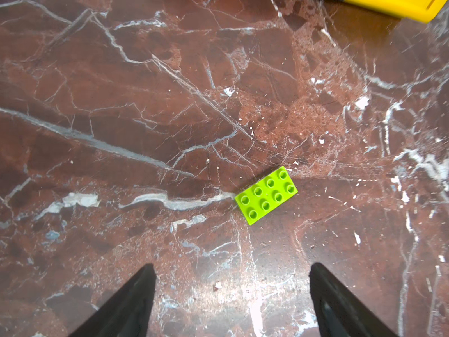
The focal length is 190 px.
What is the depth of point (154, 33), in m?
0.212
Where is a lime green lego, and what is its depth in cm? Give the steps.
Pixel: (274, 190)
Endpoints: (242, 211), (291, 179)
Span in pixels = √((291 - 242)² + (211 - 179)²) = 59 px
Real span ≈ 6.2 cm
Distance from the camera = focal length · real span / span in pixels = 190 · 6.2 / 59 = 20.0 cm
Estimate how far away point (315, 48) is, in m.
0.241
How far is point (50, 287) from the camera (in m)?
0.170
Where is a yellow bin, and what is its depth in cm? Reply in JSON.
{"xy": [421, 11], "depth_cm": 21.7}
